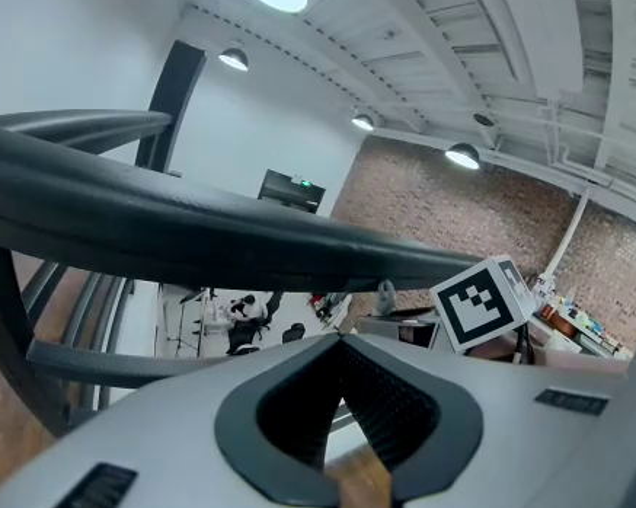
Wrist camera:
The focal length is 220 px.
**Question:** Work out how far the spot at (x=469, y=98) is from the camera's viewpoint. In metres, please.
**Answer:** around 2.17 m

**Question:** Distance from camera: which is greater, the spot at (x=507, y=198) or the spot at (x=379, y=150)?
**Answer:** the spot at (x=379, y=150)

**Question:** Please tell me the depth of the spot at (x=399, y=217) as seen from the camera. In metres, please.
**Answer:** around 4.88 m

**Question:** i need the depth for the spot at (x=224, y=40)
In metres, please.
**Answer:** around 3.11 m

**Question:** More than 9 m between the camera and the spot at (x=448, y=168)? Yes or no?
**Answer:** no

**Question:** Would the spot at (x=299, y=37) be more than 5 m from the camera in this shot? Yes or no?
**Answer:** no

